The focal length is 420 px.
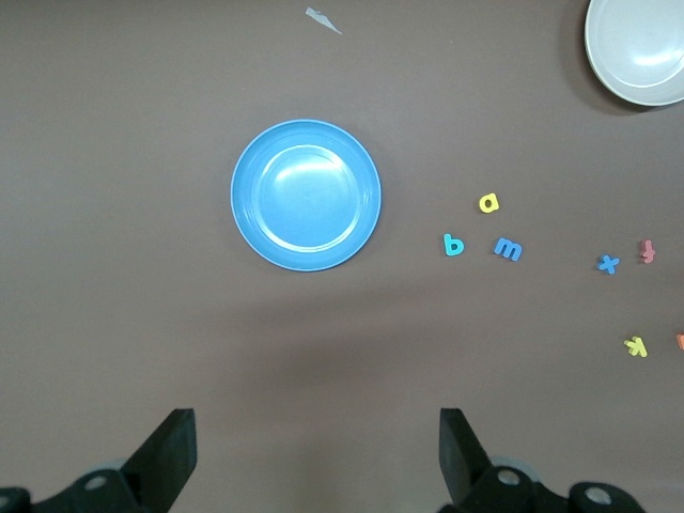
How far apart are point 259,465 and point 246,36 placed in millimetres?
608

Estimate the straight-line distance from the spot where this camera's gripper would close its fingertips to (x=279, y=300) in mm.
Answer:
431

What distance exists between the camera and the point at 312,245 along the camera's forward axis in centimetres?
57.2

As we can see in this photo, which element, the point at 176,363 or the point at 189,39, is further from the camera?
the point at 176,363

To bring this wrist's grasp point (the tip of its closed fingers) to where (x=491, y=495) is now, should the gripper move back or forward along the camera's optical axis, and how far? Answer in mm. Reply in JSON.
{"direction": "back", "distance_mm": 67}

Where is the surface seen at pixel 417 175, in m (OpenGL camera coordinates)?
(0.099, 0.117, -0.569)

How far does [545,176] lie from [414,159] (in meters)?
0.186

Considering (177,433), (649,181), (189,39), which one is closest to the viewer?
(177,433)

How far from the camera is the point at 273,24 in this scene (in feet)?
1.761

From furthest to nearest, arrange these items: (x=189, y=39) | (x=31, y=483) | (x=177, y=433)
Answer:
(x=31, y=483), (x=189, y=39), (x=177, y=433)

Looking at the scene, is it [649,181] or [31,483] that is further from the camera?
[31,483]

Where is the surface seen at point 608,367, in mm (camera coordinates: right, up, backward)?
(394, -159, -614)

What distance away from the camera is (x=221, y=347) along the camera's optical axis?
23.41 inches

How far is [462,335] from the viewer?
23.67 inches

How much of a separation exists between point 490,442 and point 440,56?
0.563m

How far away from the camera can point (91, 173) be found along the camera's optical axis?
557mm

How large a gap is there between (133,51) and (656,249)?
30.40 inches

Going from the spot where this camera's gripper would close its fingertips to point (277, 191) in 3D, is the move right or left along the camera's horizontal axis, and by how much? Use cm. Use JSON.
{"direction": "left", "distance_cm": 8.2}

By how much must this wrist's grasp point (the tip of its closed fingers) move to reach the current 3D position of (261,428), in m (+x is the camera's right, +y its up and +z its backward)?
(-0.114, -0.186, -0.449)

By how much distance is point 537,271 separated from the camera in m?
0.591

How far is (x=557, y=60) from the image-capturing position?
1.812ft

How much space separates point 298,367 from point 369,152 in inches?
12.62

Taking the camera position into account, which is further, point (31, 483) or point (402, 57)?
point (31, 483)

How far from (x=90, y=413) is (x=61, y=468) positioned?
10.1 centimetres

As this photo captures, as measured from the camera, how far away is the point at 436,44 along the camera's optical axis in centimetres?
54.6

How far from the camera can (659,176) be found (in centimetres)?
57.7

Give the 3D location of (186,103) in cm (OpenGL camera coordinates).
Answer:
(-21.1, 21.0, -54.8)
